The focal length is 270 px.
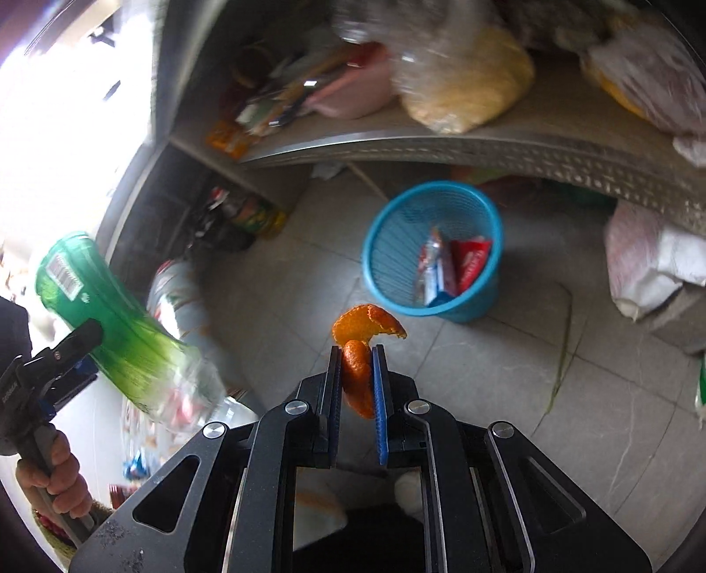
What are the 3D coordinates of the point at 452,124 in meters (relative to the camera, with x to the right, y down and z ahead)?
(0.108, -0.197, 0.265)

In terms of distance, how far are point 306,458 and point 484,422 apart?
0.520 m

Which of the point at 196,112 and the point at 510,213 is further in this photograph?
the point at 196,112

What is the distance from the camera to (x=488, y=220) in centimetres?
40.5

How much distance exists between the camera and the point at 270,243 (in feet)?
3.827

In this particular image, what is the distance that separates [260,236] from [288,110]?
2.956 feet

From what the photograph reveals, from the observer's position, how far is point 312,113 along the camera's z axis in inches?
21.87

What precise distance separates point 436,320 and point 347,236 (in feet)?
1.394

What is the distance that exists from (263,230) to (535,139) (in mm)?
1098

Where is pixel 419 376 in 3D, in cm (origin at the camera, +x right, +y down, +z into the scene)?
(13.1, 19.3, 57.5)

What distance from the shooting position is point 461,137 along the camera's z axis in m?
0.266

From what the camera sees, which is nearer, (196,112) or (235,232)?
(196,112)

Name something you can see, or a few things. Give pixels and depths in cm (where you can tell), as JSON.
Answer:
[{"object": "bottle", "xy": [110, 318]}, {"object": "grey tiled floor", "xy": [508, 397], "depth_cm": 44.5}, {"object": "blue mesh bin", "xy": [477, 309]}, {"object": "pink tub", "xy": [353, 88], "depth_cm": 32.5}, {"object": "metal shelf", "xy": [441, 143], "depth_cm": 29.7}]

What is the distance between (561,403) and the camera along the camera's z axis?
14.72 inches

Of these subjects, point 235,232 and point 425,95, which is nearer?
point 425,95

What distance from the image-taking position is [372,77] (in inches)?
11.98

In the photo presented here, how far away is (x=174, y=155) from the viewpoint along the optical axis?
1035mm

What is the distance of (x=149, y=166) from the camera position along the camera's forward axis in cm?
81.5
